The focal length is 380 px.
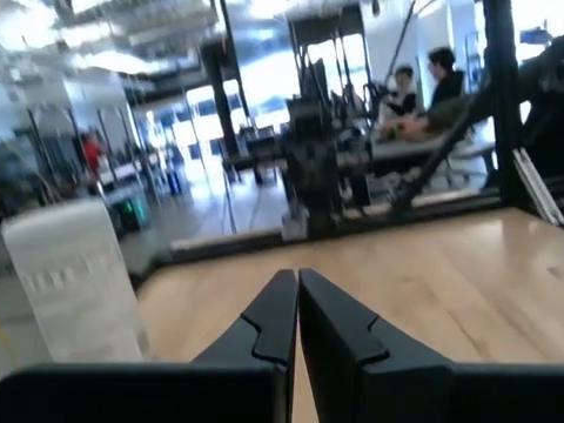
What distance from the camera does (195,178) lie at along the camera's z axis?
5.125 meters

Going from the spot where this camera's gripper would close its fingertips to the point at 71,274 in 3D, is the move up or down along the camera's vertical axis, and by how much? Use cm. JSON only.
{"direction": "down", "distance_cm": 4.3}

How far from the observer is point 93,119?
183.29 inches

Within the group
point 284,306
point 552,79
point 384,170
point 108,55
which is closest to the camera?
point 284,306

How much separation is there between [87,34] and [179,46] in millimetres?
1087

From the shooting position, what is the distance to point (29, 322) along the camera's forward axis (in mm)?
2750

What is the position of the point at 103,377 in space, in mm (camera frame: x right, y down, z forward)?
(-17, 15, 34)

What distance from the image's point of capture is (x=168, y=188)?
5.069m

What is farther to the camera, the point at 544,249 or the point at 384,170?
the point at 384,170

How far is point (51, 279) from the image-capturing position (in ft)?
1.186

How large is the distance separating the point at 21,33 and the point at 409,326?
17.375 ft

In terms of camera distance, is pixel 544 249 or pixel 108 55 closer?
pixel 544 249

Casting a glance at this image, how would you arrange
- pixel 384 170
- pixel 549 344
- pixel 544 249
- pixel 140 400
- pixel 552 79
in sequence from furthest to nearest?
pixel 384 170 > pixel 552 79 > pixel 544 249 > pixel 549 344 > pixel 140 400

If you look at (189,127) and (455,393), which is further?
(189,127)

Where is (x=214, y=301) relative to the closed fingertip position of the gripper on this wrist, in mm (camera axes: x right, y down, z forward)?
(-111, 123, 490)

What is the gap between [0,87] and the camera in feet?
14.085

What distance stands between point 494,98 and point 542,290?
0.377 meters

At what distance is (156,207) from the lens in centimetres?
504.8

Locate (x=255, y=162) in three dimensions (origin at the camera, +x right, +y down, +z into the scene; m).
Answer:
(-0.043, -0.077, 0.600)

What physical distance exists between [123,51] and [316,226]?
4.878m

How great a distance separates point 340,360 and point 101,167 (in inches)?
204.44

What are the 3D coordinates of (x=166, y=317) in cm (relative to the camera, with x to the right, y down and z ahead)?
(-18.0, 16.5, 57.8)

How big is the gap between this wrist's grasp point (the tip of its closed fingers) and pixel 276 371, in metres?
0.074

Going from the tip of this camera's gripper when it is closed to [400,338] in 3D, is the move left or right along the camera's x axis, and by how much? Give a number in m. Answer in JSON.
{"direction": "right", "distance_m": 0.017}

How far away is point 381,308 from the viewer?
485mm

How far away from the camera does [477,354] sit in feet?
1.226

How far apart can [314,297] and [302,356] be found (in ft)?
1.193
